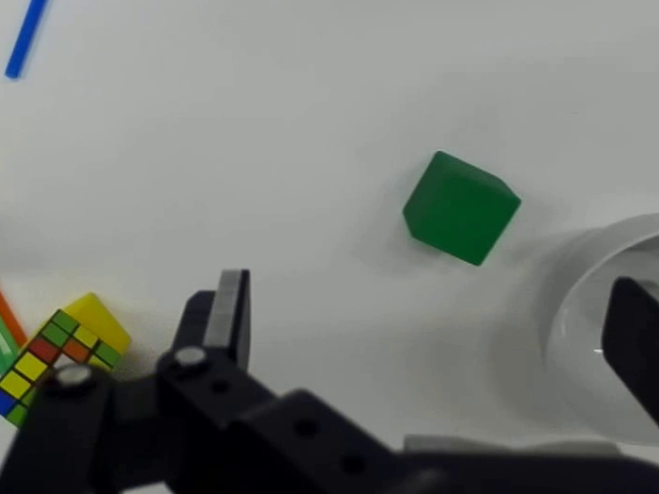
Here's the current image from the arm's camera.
> what is distance between the spot at <13, 7> and the yellow block at <102, 321>
It's about 21.8 cm.
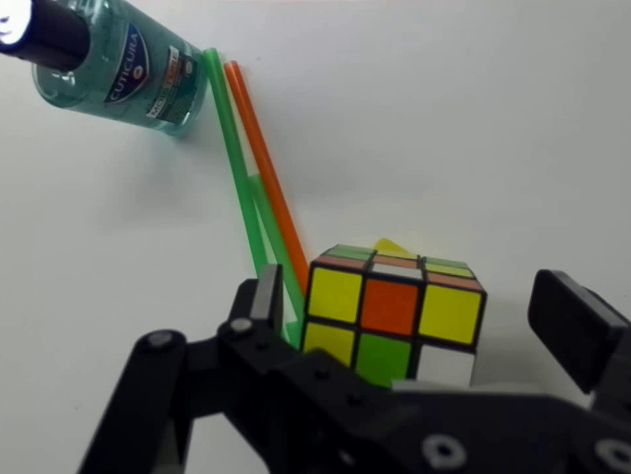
> what is distance between the spot at <35, 139> and the sanitizer bottle at <129, 66>
It's about 13.9 cm.
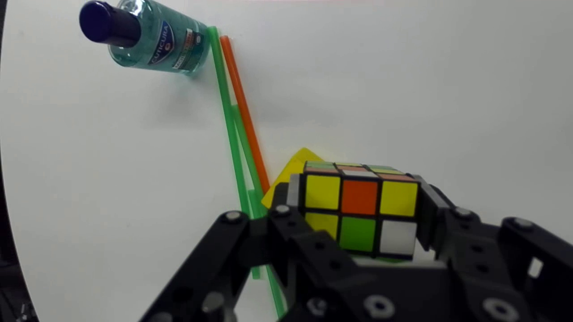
> what is distance between the spot at <300, 244> and the spot at <215, 213>
It's about 25.4 cm.
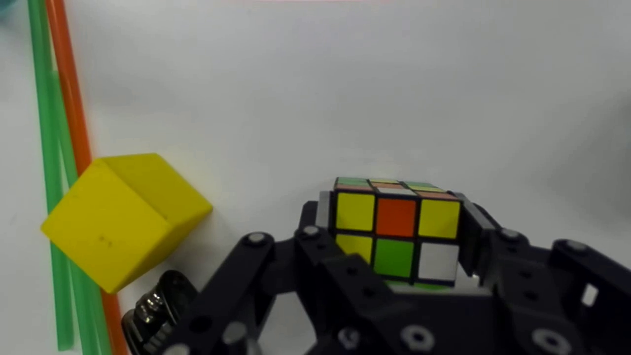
> what is distance between the plain yellow block at <123, 216> and the orange straw at <69, 88>
It's about 10.7 cm.
